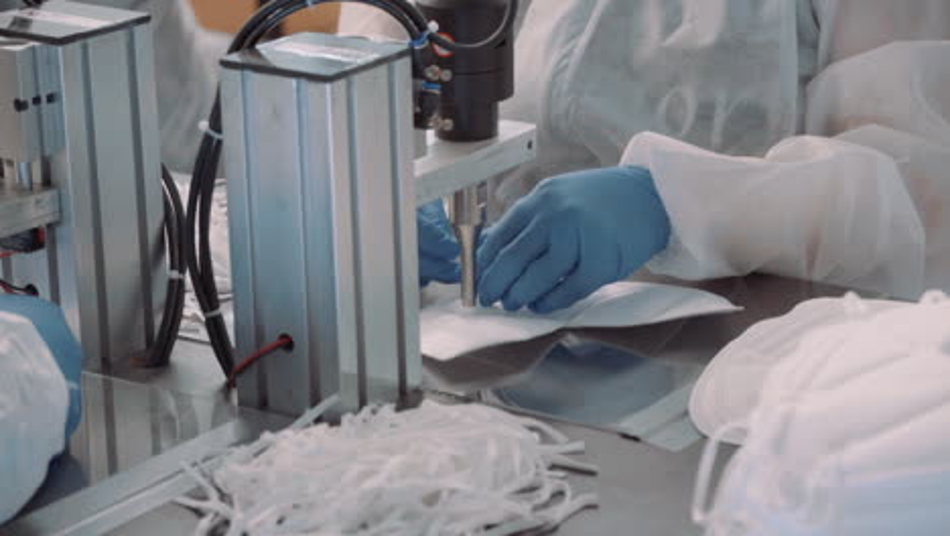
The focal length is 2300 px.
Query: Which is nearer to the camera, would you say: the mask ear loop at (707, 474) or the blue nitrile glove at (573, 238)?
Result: The mask ear loop.
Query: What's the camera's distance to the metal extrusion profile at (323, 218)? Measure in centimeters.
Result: ~153.1 cm.
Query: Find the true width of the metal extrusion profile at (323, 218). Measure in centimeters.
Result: ~12.3 cm.
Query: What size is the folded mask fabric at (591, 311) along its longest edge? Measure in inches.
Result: ~9.6 in.
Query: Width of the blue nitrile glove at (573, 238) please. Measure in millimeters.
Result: ~96 mm.
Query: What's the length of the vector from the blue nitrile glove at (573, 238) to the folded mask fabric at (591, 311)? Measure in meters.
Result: ~0.086 m.
